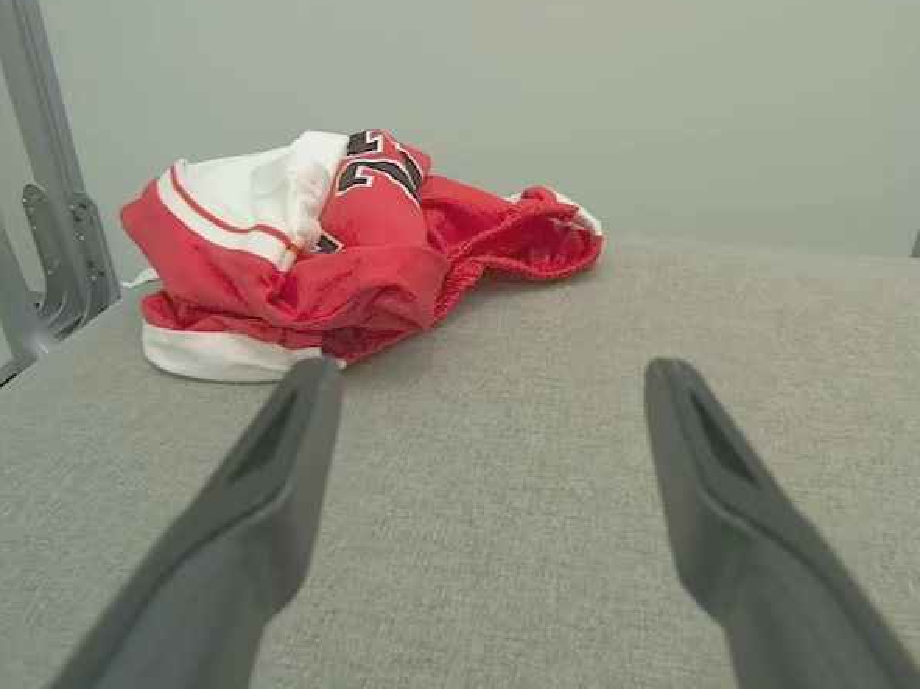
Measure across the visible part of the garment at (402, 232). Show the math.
Physical size ≈ 21.5 cm
Edges: (161, 282), (563, 199)
Apparent size = √((563 − 161)² + (282 − 199)²) = 410 px
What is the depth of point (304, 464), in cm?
9.2
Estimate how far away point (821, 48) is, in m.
0.66
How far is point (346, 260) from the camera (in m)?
0.31
